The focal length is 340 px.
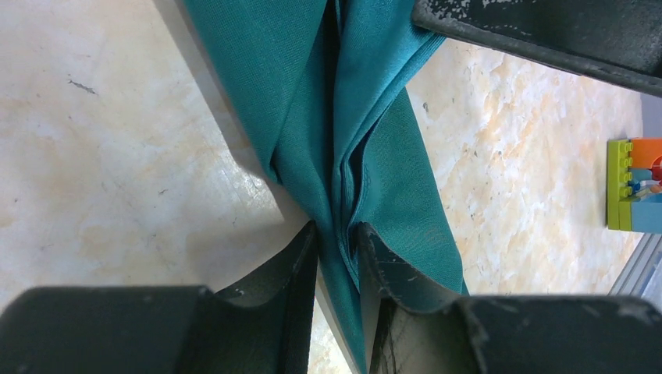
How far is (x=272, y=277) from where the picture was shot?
0.284 ft

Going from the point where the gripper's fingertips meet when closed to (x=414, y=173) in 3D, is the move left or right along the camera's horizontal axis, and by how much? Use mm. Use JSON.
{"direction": "right", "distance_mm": 39}

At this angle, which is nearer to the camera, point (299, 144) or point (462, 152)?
point (299, 144)

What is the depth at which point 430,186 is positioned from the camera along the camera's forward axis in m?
0.174

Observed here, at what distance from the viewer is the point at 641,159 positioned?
36.2 cm

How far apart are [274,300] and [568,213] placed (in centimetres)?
33.7

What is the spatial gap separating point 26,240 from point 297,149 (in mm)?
87

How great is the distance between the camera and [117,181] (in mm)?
110

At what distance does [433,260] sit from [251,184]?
0.102 meters

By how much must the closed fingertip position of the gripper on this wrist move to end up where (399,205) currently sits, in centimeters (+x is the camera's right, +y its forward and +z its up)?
(3.1, 1.6, 1.0)

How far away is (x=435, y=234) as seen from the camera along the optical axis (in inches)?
6.90

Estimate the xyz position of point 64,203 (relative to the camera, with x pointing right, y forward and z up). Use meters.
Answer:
(-0.084, 0.103, -0.005)

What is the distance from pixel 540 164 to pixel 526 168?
0.023m

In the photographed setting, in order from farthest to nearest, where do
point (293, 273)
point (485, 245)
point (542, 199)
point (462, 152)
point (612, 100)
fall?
point (612, 100) → point (542, 199) → point (485, 245) → point (462, 152) → point (293, 273)

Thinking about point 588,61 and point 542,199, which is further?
point 542,199

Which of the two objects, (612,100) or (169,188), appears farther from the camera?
(612,100)

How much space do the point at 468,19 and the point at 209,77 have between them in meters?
0.090

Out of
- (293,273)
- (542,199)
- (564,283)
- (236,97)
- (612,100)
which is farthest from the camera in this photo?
(612,100)

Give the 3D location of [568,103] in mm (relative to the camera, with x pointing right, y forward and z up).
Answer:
(207, 298, 75)

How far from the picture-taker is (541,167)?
277 mm

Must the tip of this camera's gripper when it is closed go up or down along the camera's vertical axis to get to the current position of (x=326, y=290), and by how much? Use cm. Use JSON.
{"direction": "down", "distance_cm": 3.0}

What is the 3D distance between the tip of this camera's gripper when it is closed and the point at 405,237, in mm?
39

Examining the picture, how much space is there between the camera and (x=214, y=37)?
0.367ft

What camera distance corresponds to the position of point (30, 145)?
3.83 inches

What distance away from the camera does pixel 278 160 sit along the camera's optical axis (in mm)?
129

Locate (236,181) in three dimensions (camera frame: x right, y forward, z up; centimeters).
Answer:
(-4.0, 13.3, 0.2)
